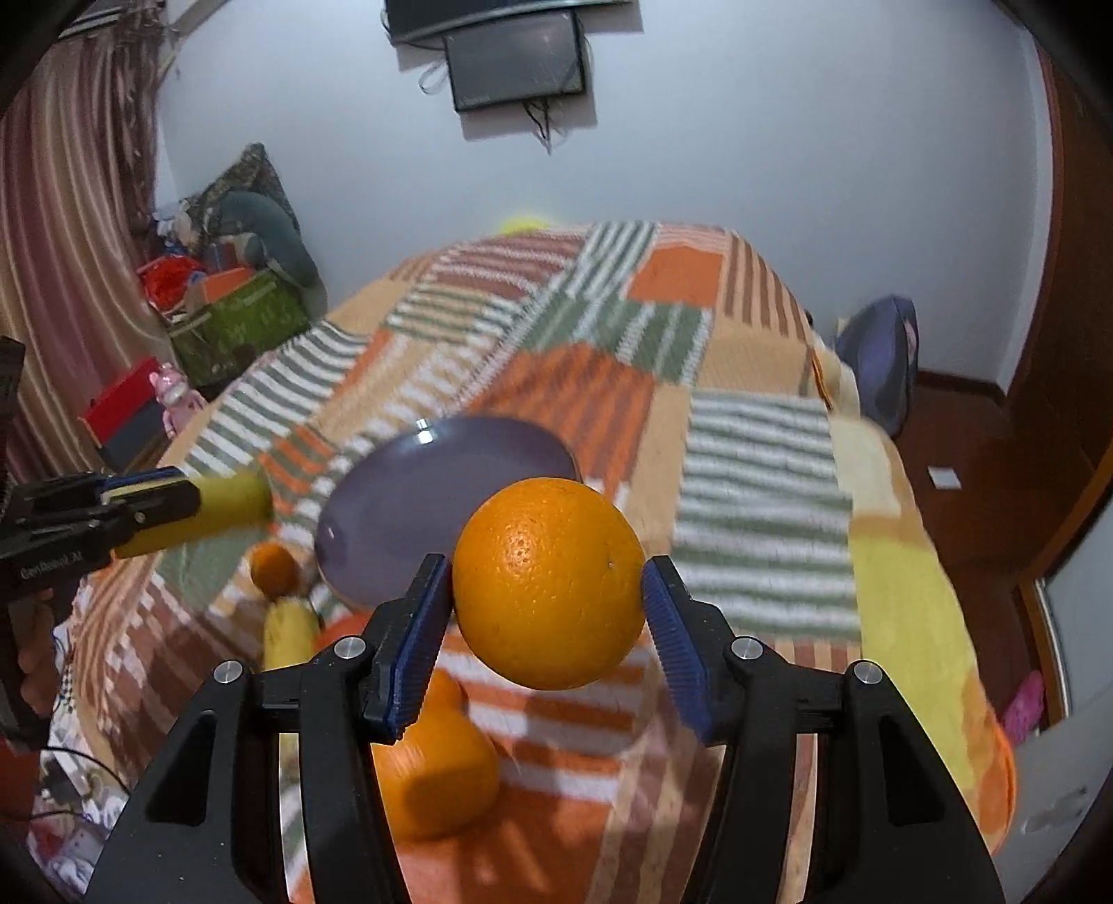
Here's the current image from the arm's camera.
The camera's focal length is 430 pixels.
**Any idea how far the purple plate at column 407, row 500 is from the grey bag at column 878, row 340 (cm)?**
About 137.8 cm

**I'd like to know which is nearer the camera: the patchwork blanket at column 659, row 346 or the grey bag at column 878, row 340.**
The patchwork blanket

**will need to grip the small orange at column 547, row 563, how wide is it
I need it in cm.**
About 4.9 cm

